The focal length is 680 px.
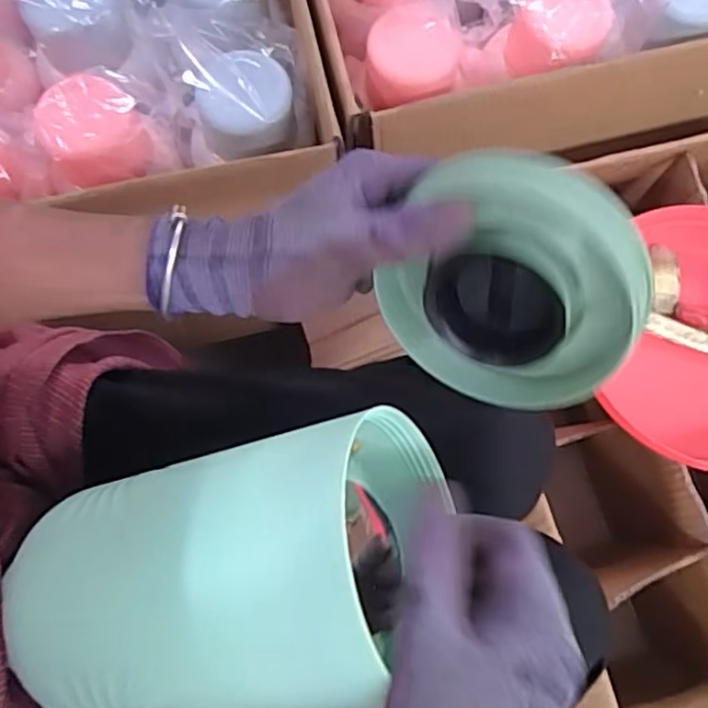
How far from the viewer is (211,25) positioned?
584 millimetres

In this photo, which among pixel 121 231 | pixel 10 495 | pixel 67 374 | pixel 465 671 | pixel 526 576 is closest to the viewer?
pixel 465 671

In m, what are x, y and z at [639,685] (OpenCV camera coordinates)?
(0.292, 0.339, 0.696)

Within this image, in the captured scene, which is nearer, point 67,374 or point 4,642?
point 4,642

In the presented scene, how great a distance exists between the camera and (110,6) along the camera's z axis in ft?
2.09

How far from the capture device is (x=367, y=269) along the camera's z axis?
315 millimetres

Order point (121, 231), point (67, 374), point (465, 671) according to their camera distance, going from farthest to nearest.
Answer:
point (67, 374) > point (121, 231) > point (465, 671)

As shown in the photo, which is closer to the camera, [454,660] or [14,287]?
[454,660]

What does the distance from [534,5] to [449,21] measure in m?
0.07

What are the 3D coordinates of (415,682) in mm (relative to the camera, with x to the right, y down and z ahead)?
(22, 119, 246)

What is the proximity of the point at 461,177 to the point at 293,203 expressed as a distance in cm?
7.9

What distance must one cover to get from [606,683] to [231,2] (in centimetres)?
66.3

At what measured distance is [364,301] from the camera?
644 millimetres

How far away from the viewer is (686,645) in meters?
0.64

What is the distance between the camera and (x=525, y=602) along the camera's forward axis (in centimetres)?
26.0

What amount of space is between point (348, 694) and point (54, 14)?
0.60m

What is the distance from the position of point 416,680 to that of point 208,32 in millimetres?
541

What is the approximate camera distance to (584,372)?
12.93 inches

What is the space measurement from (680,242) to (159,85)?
0.48 meters

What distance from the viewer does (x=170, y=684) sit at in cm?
29.1

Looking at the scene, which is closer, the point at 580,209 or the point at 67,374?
the point at 580,209

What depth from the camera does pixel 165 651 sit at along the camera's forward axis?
0.28 m

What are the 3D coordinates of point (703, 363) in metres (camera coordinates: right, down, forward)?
(0.298, 0.008, 0.578)
